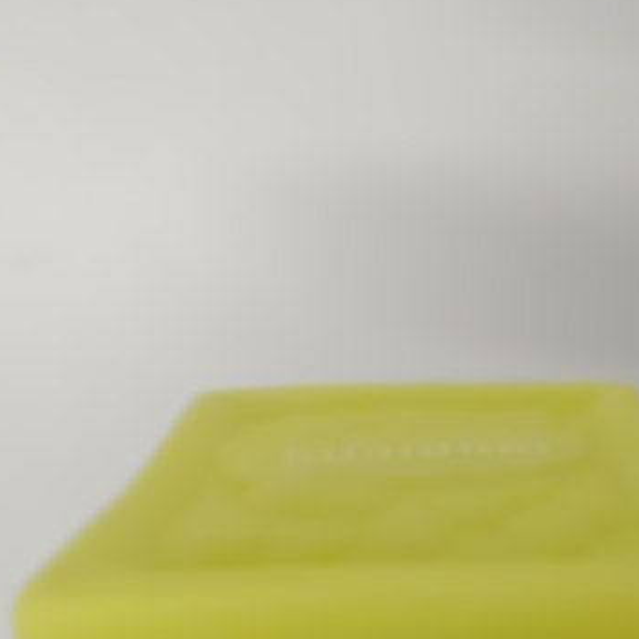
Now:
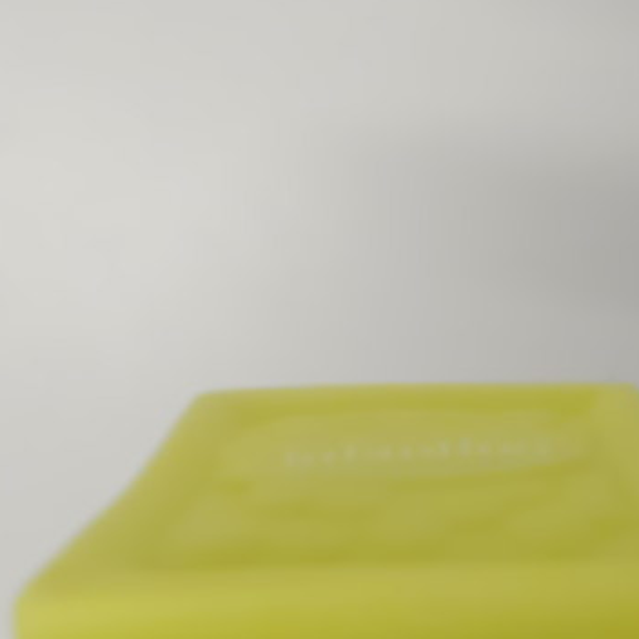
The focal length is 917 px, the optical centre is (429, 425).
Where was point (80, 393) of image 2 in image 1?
[3, 443]
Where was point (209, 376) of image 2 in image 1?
[159, 423]
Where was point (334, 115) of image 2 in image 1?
[308, 104]
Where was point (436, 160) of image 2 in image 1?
[434, 160]
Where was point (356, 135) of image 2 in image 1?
[335, 129]
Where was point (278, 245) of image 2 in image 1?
[241, 265]
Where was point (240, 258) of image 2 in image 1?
[194, 281]
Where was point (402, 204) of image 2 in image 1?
[392, 214]
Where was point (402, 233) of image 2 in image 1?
[392, 249]
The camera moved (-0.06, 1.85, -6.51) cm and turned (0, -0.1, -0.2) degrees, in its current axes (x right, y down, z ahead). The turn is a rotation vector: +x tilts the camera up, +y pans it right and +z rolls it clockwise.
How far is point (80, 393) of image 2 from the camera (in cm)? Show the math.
Match in image 1: (3, 443)
Lens distortion: small
Corrected for the turn = (3, 443) rotated by (0, 0.1, 0.2) degrees = (5, 442)
Shift in x = 5 - 80 = -75 px
Pixels from centre = 5 - 429 = -424 px
Depth = (focal length * move right - pixels from centre * move ahead) / shift = (917 * (-0.06) - (-424) * (-6.51)) / (-75) = (-55.02 - 2760.24) / (-75) = -2815.26 / (-75) = 37.5 cm
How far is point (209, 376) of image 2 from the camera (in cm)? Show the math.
Match in image 1: (159, 423)
Lens distortion: small
Corrected for the turn = (159, 423) rotated by (0, 0.1, 0.2) degrees = (161, 422)
Shift in x = 161 - 209 = -48 px
Pixels from centre = 161 - 429 = -268 px
Depth = (focal length * move right - pixels from centre * move ahead) / shift = (917 * (-0.06) - (-268) * (-6.51)) / (-48) = (-55.02 - 1744.68) / (-48) = -1799.7 / (-48) = 37.5 cm
